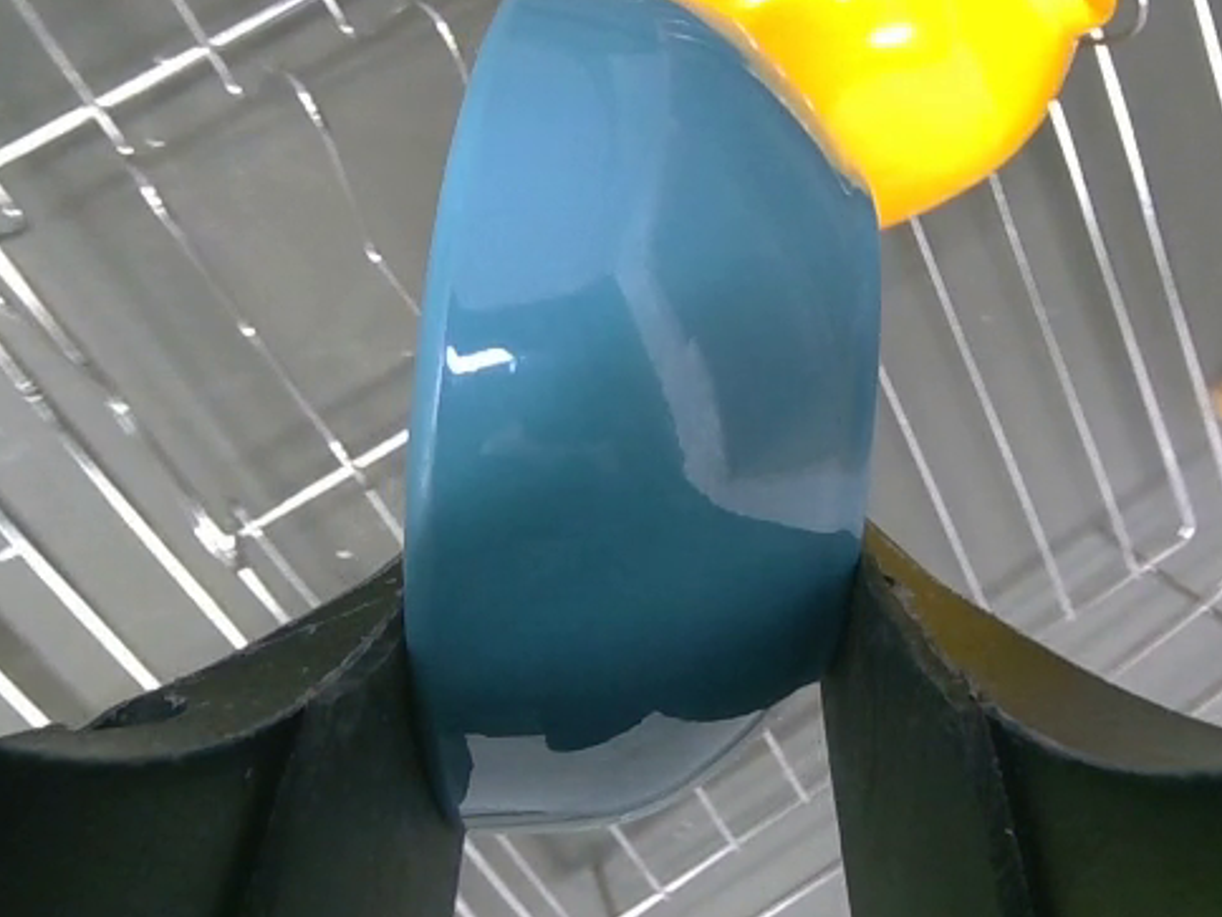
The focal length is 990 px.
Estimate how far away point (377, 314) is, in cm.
28.9
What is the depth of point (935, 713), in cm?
7.9
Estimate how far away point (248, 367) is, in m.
0.283
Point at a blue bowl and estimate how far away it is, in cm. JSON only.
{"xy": [642, 420], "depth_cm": 9.1}
